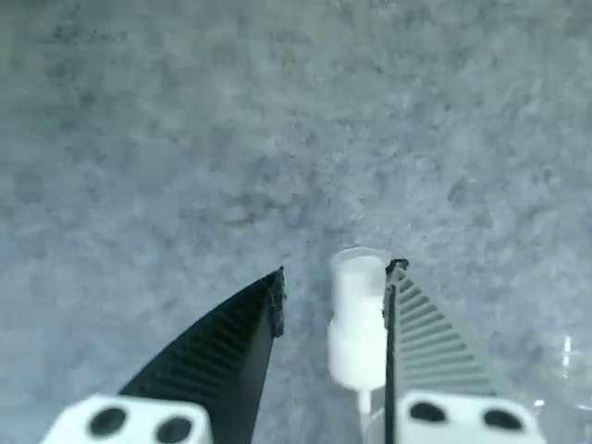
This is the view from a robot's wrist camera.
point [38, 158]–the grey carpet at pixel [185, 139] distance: 5.8 centimeters
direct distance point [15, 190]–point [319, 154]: 11.7 centimeters
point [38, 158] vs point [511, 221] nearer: point [511, 221]
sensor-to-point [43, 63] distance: 14.9 centimeters
